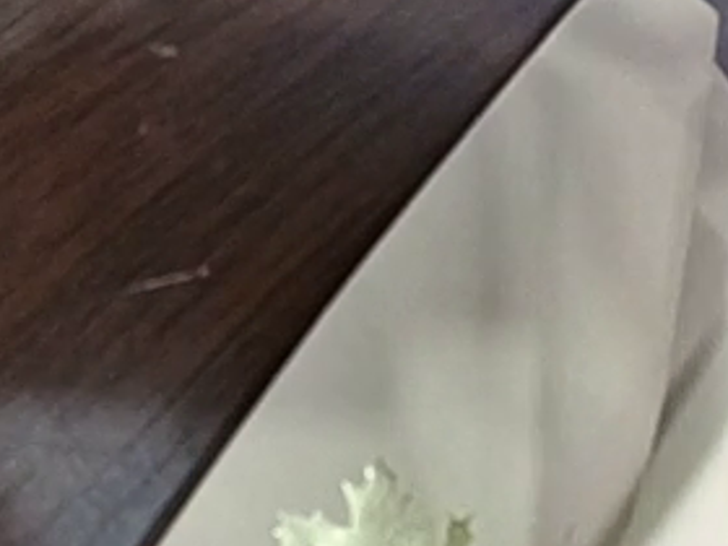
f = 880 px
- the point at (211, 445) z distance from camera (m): 0.087
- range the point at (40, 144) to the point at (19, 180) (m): 0.004
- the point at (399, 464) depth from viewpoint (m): 0.095
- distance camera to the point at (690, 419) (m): 0.120
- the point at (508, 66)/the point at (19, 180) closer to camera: point at (19, 180)
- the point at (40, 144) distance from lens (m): 0.086
